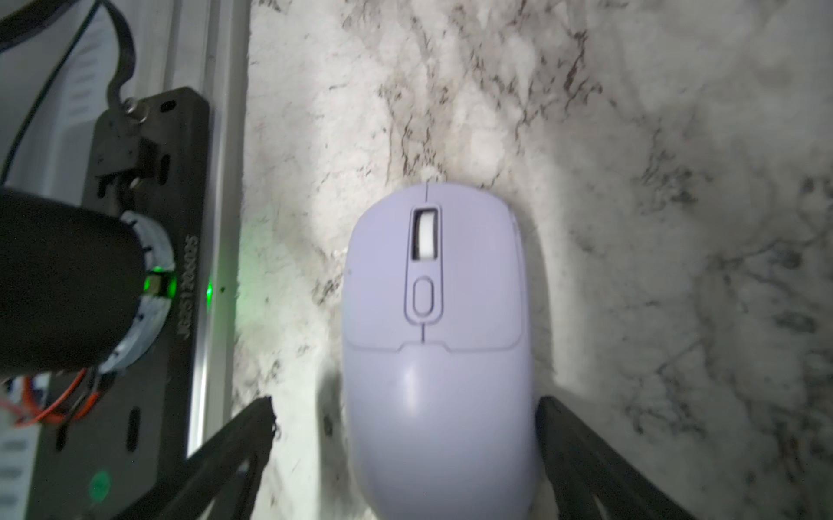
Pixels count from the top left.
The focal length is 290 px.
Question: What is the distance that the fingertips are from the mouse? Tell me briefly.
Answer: Something like 33 mm.

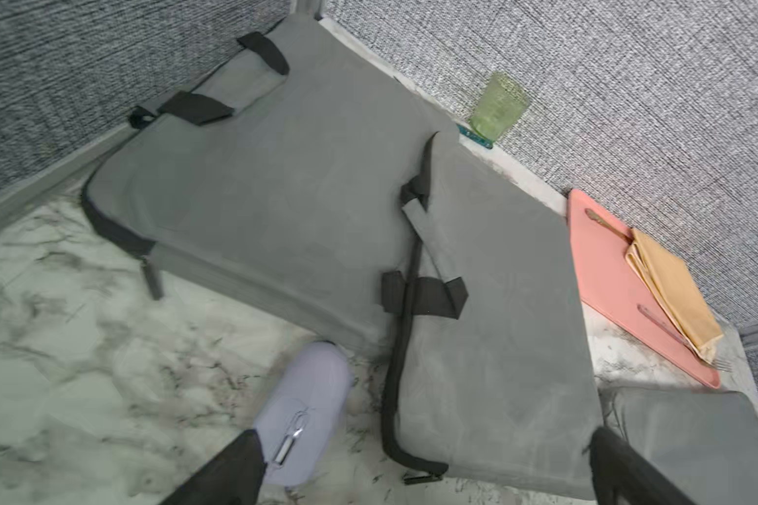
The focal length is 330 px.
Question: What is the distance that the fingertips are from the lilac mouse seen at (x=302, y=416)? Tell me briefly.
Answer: Something like 180 mm.

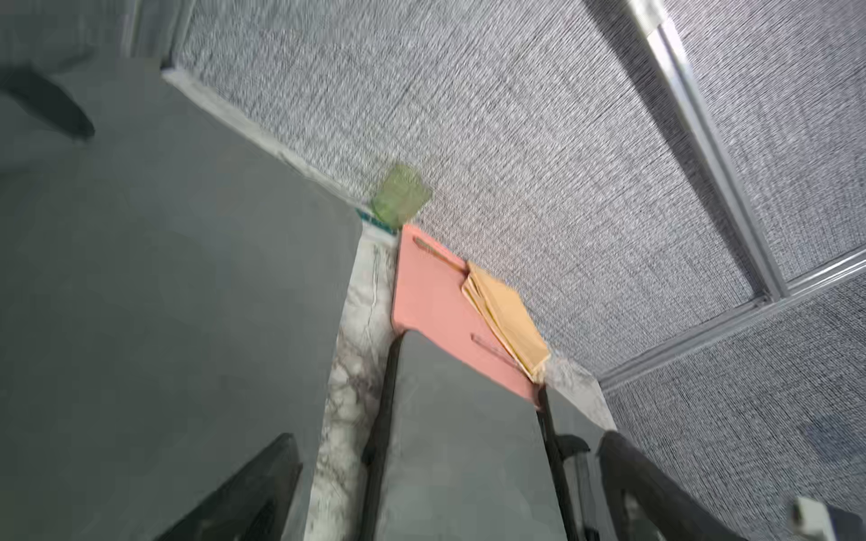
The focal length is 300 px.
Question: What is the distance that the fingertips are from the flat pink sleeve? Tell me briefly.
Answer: Something like 419 mm.

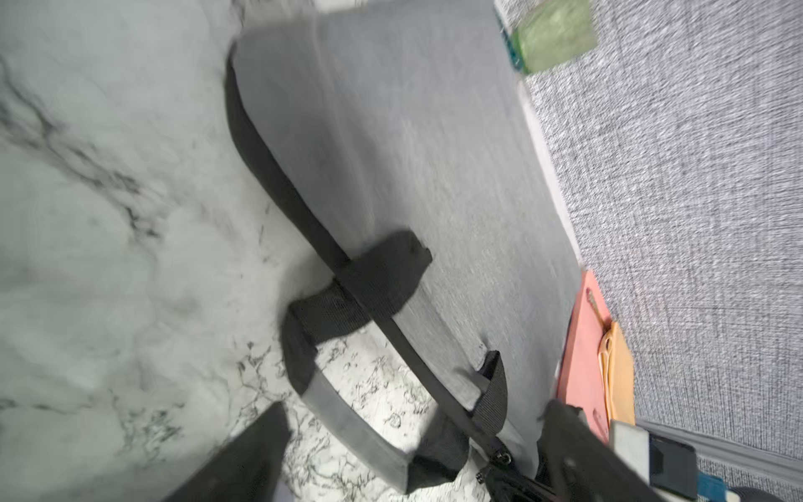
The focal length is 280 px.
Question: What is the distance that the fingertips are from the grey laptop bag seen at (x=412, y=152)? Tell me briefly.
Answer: Something like 154 mm.

